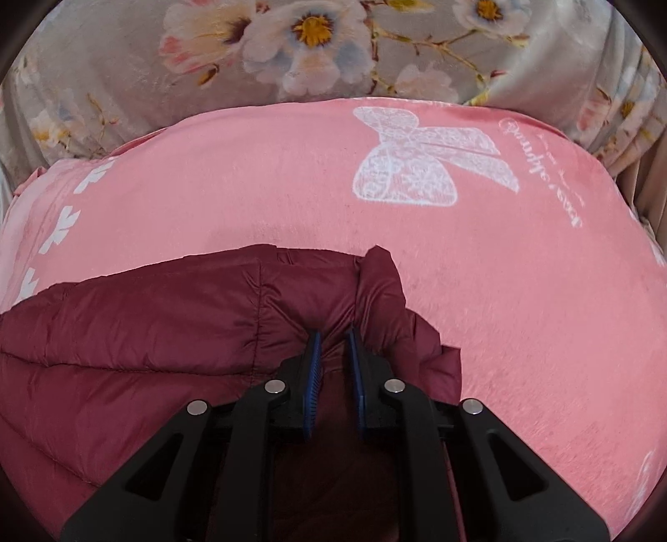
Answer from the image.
### Would you say point column 483, row 103 sits under 70 cm away from the camera? (yes/no)
Yes

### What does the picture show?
A black two-fingered gripper with blue pads is at a maroon quilted puffy garment lying on a pink fabric with white bow prints, with floral fabric behind it.

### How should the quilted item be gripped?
Gently, by a fold of fabric.

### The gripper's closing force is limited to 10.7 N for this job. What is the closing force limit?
The closing force limit is 10.7 N.

### Compare the depth of the pink fleece blanket at column 480, row 300 and the maroon quilted puffer jacket at column 146, row 334; which is closer to the camera?
The maroon quilted puffer jacket.

